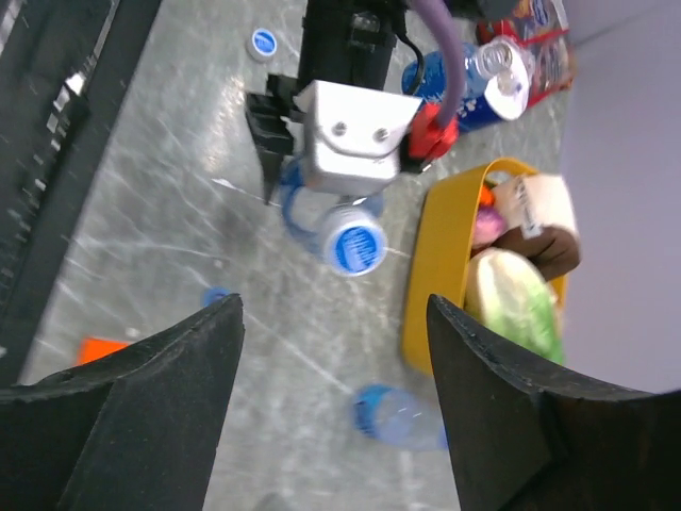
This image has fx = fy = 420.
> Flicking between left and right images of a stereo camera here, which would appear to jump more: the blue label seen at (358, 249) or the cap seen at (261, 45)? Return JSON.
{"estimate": "the blue label"}
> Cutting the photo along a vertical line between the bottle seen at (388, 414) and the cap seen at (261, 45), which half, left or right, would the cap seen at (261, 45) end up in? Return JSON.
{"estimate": "left"}
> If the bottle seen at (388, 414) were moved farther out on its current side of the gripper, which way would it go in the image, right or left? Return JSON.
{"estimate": "right"}
